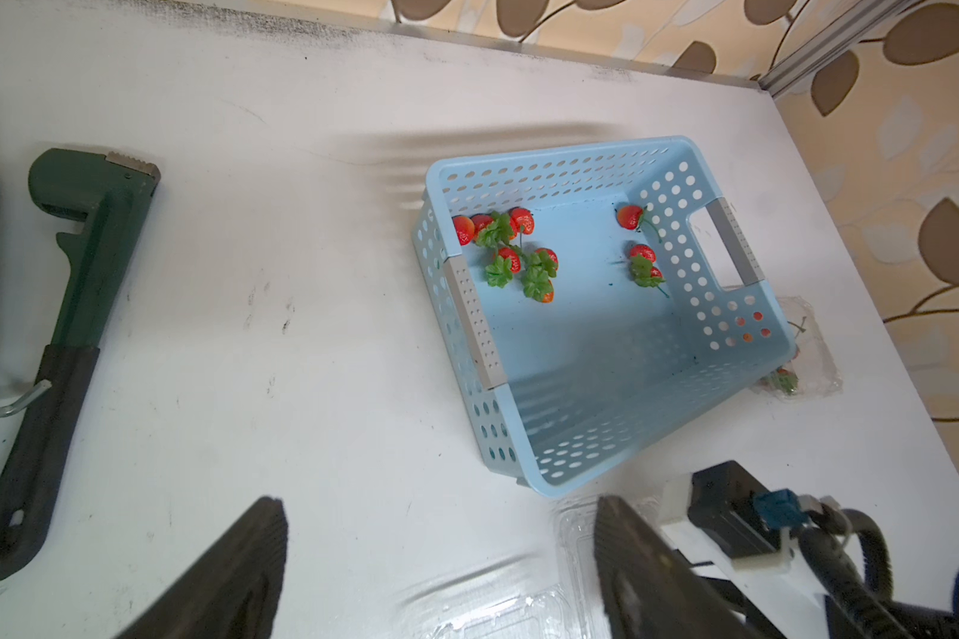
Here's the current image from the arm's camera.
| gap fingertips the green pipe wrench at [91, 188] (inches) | 11 |
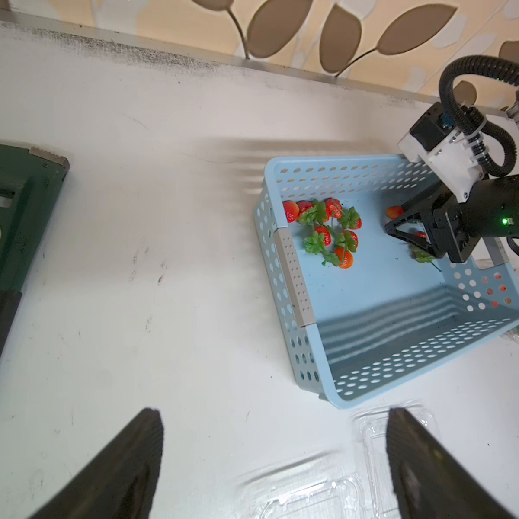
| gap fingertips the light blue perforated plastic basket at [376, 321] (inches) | 11 |
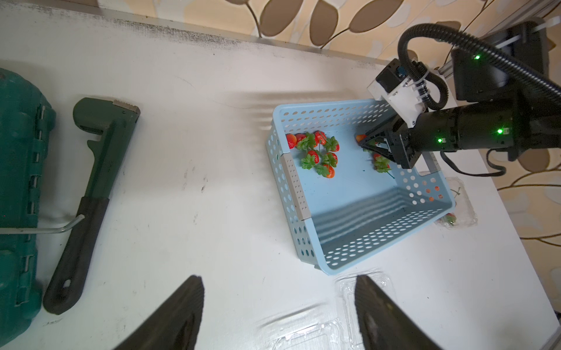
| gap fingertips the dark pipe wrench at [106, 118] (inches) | 11 |
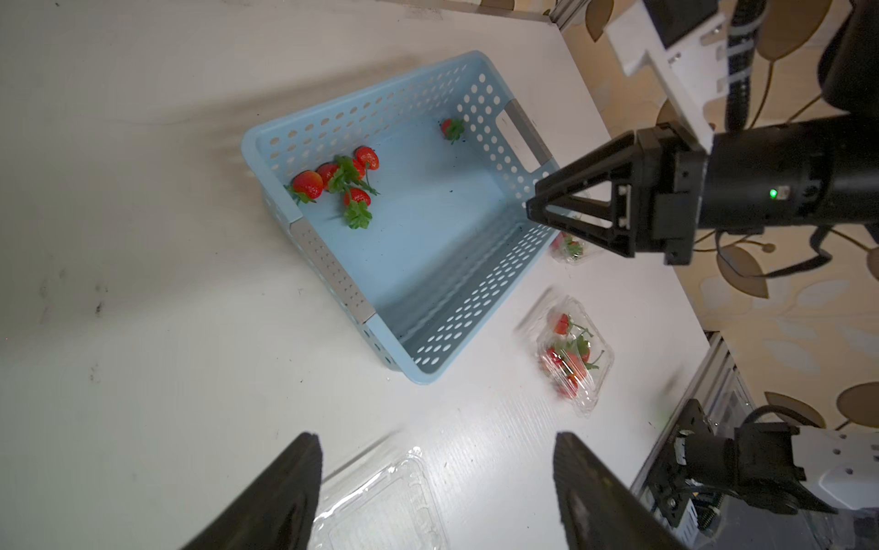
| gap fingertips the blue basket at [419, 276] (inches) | 10 |
